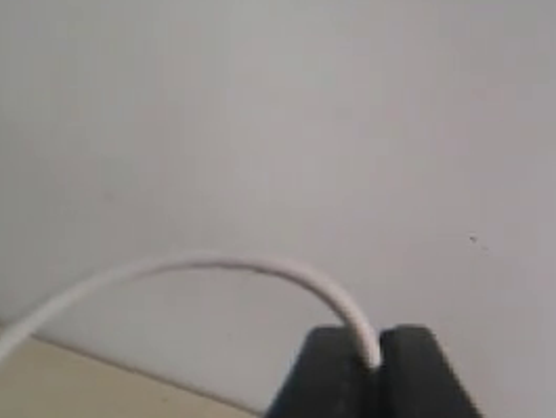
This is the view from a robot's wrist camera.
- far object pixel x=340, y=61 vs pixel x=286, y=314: pixel x=286, y=314
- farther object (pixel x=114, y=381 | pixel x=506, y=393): pixel x=114, y=381
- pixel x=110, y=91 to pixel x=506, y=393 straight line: 0.284 metres
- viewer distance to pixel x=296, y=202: 0.584 metres
